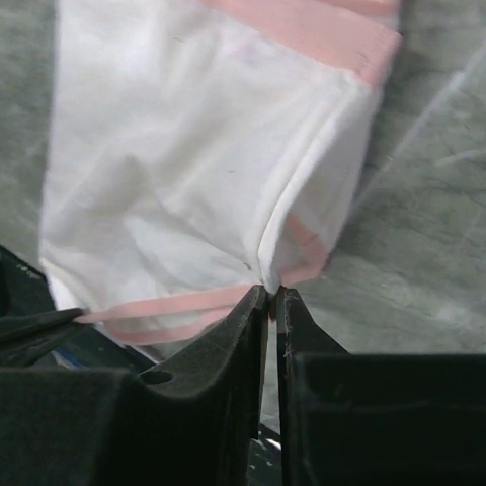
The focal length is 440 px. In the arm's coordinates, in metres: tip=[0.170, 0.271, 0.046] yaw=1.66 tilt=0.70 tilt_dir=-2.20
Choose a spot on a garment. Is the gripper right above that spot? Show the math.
Garment: at (219, 91)
Where the gripper would land: (314, 264)
Error right in the picture ≈ -0.043 m
Error up in the picture ≈ 0.061 m
Picture right, in the arm's axes = (cos(yaw), sin(yaw)) = (cos(1.66), sin(1.66)) = (-0.089, 0.996)
Picture up, in the arm's axes = (-sin(yaw), cos(yaw)) = (-0.996, -0.089)
Move = error right * picture right + error up * picture up = -0.043 * (-0.089, 0.996) + 0.061 * (-0.996, -0.089) = (-0.057, -0.048) m
New position = tip + move = (0.170, 0.271) + (-0.057, -0.048) = (0.113, 0.223) m
Distance to move = sqrt((-0.057)^2 + (-0.048)^2) = 0.075 m
Lined up (within 0.02 m)? 0.075 >= 0.02, so no
